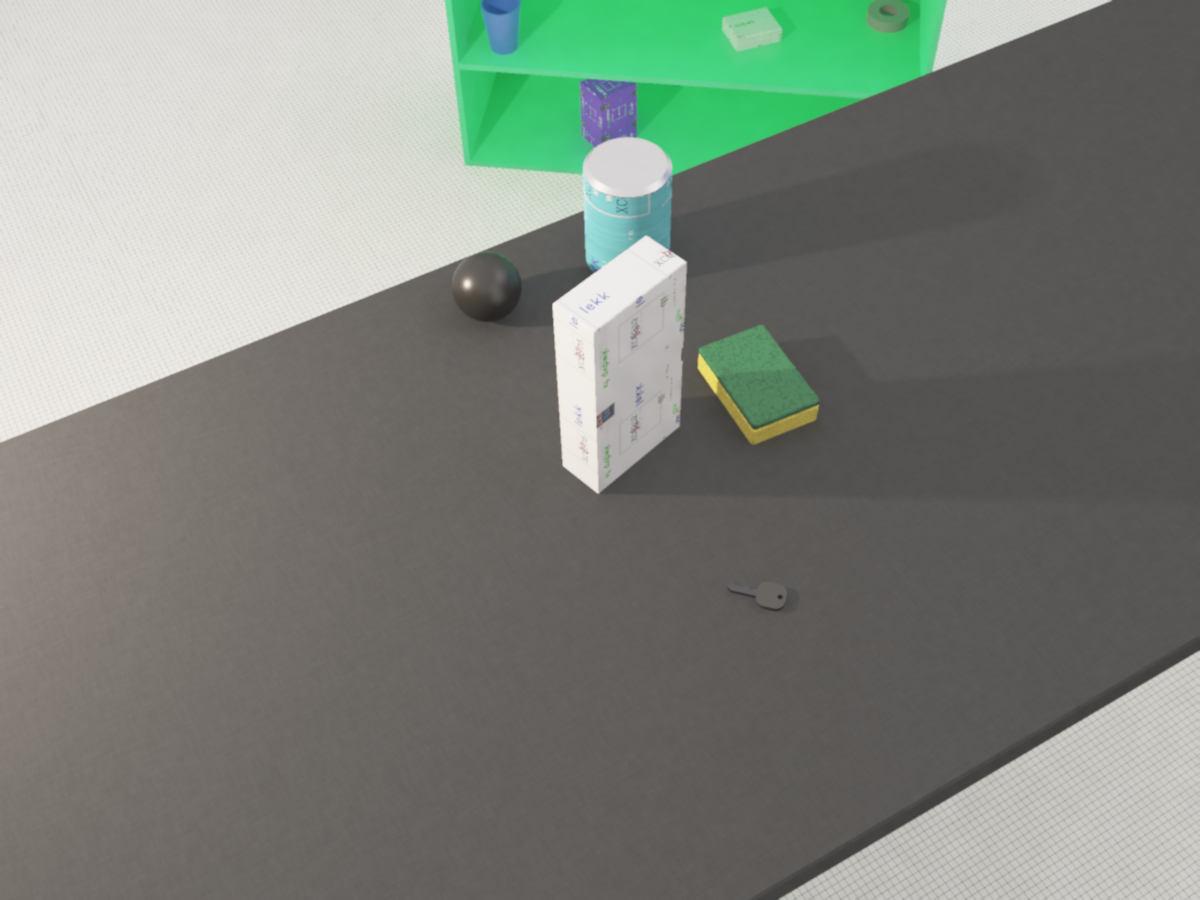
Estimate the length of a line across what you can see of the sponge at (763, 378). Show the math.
True span ~ 6.6 cm
Edge pixels: (725, 406), (789, 361)
Span in pixels = sqrt((789 - 725)**2 + (406 - 361)**2) = 78 px
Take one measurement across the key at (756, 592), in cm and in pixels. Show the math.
True span ~ 4.2 cm
Edge pixels: (728, 585), (785, 599)
Span in pixels = sqrt((785 - 728)**2 + (599 - 585)**2) = 59 px
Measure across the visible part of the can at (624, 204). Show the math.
True span ~ 7.2 cm
Edge pixels: (584, 206), (670, 203)
Span in pixels = sqrt((670 - 584)**2 + (206 - 203)**2) = 86 px
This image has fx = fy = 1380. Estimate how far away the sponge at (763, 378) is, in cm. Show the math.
Depth = focal length * true span / span in pixels = 1380 * 6.6 / 78 = 116.8 cm
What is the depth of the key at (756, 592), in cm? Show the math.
Depth = focal length * true span / span in pixels = 1380 * 4.2 / 59 = 98.2 cm
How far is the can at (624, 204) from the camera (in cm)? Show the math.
Depth = focal length * true span / span in pixels = 1380 * 7.2 / 86 = 115.5 cm
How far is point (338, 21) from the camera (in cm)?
268.7
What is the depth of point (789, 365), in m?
1.119
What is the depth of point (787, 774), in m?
0.929
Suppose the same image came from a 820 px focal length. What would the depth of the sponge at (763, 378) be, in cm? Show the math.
Depth = focal length * true span / span in pixels = 820 * 6.6 / 78 = 69.4 cm
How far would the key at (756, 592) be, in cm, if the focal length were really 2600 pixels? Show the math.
Depth = focal length * true span / span in pixels = 2600 * 4.2 / 59 = 185.1 cm
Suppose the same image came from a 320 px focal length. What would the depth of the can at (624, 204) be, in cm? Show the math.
Depth = focal length * true span / span in pixels = 320 * 7.2 / 86 = 26.8 cm
